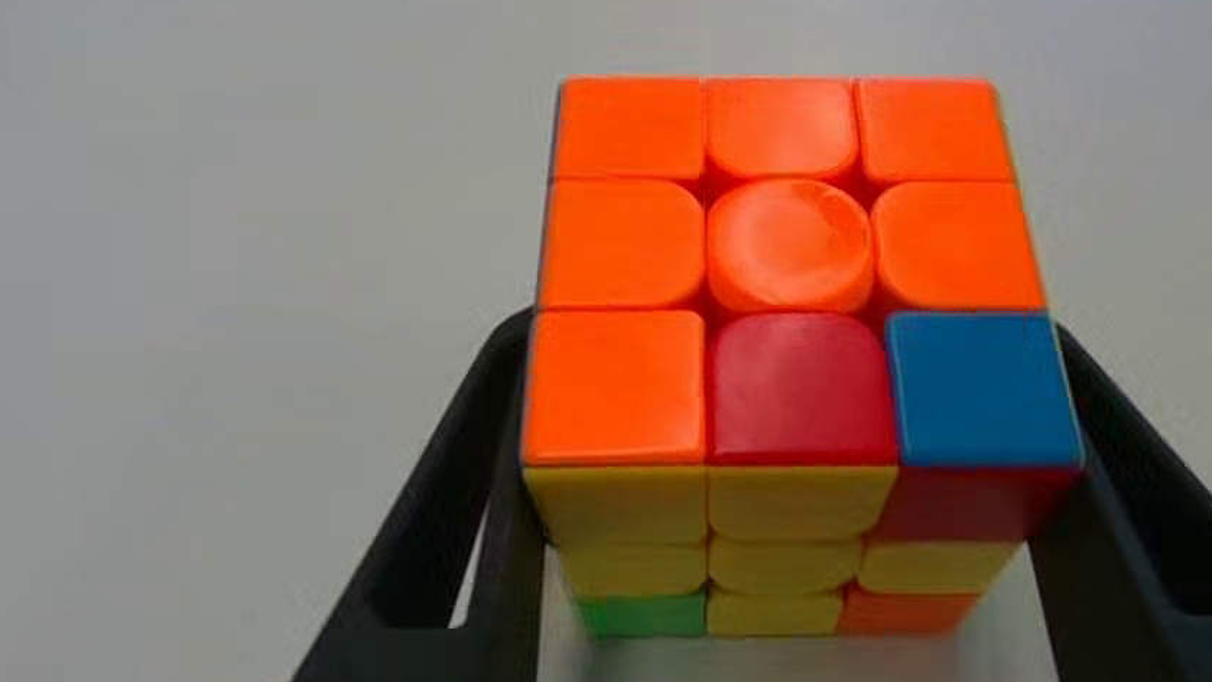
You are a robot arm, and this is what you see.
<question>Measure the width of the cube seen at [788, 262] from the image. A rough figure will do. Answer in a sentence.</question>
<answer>The span of the cube seen at [788, 262] from edge to edge is 0.06 metres.</answer>
